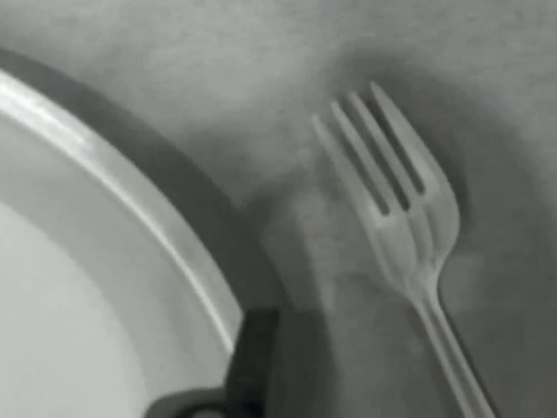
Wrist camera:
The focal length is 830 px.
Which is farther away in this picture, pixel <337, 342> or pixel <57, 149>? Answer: pixel <337, 342>
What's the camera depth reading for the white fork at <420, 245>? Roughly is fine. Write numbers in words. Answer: twenty-one centimetres
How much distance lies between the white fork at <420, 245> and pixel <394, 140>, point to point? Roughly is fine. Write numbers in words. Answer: three centimetres
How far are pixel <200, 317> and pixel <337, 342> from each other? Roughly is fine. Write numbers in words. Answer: four centimetres
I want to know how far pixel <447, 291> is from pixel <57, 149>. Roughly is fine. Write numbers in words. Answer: ten centimetres
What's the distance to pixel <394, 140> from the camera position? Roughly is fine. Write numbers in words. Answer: twenty-one centimetres
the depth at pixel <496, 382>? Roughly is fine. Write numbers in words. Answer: twenty-three centimetres
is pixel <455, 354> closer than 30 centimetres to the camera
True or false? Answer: true
